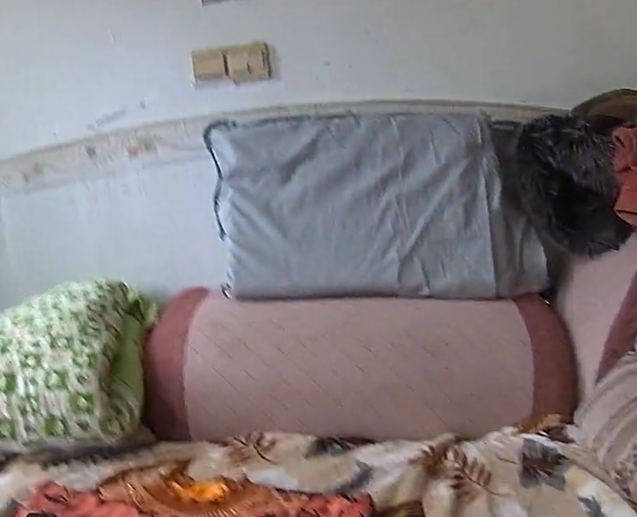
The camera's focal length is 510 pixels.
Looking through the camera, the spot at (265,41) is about 106cm away.
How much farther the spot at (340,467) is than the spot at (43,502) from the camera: 17cm.
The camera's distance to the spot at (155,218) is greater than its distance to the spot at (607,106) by 23cm.
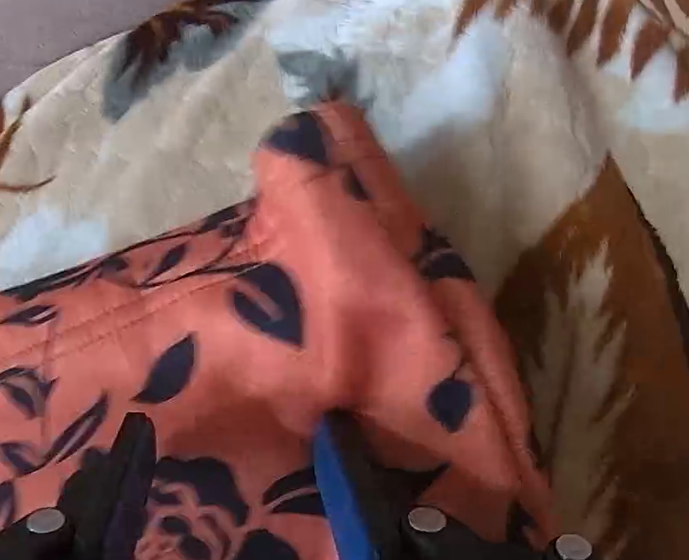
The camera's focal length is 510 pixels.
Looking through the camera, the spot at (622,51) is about 15cm away.
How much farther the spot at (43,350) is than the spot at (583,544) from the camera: 6cm.
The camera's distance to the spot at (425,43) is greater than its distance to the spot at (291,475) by 5cm.
